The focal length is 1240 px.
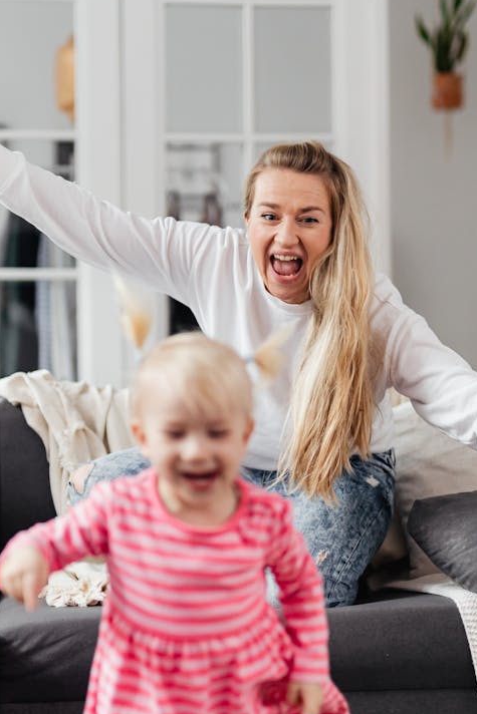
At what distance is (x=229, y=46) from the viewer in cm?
329

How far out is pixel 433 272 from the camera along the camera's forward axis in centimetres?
475

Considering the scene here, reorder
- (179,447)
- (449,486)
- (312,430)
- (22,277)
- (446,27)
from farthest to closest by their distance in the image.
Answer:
(446,27) → (22,277) → (449,486) → (312,430) → (179,447)

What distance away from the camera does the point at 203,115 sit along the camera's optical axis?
328cm

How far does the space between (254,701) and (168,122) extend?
6.98 ft

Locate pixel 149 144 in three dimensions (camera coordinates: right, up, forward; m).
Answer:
(-0.23, 0.55, 3.22)

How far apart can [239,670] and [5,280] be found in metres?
2.03

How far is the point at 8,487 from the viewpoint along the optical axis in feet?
8.65

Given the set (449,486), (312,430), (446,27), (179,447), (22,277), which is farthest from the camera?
(446,27)

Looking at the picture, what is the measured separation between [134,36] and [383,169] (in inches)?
28.8

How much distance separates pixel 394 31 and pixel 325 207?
282 cm

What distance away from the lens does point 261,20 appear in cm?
330

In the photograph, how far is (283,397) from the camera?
7.24ft

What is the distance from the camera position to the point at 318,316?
6.99 feet

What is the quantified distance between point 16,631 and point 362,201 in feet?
3.07

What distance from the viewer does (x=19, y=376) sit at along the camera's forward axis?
2.73 metres

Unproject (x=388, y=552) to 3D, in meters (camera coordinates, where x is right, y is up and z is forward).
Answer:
(0.30, -0.39, 2.50)

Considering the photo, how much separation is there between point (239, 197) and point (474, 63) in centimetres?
187

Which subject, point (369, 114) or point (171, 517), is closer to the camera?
point (171, 517)

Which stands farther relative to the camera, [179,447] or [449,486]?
[449,486]

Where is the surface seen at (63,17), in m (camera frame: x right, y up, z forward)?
(-0.45, 0.88, 3.24)

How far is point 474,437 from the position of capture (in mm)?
2041

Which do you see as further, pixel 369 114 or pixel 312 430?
pixel 369 114
